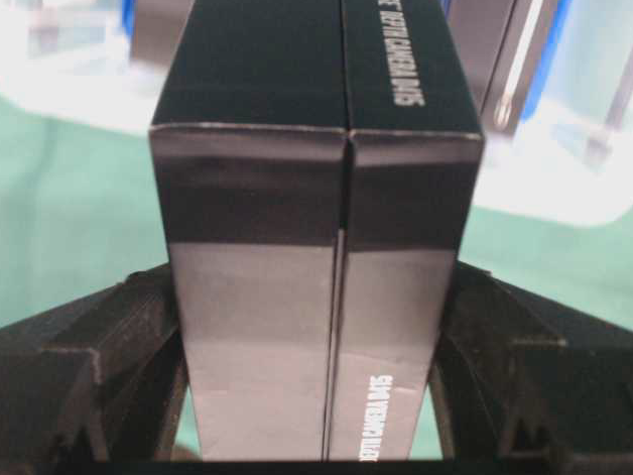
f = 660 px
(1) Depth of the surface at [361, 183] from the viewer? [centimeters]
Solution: 10.5 centimeters
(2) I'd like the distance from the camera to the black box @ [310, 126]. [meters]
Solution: 0.098 meters
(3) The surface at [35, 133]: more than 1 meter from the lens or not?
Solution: no
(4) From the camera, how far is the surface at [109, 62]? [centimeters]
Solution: 40.0 centimeters
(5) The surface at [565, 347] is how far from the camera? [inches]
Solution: 3.5 inches
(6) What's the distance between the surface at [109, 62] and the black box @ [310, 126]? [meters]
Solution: 0.338 meters
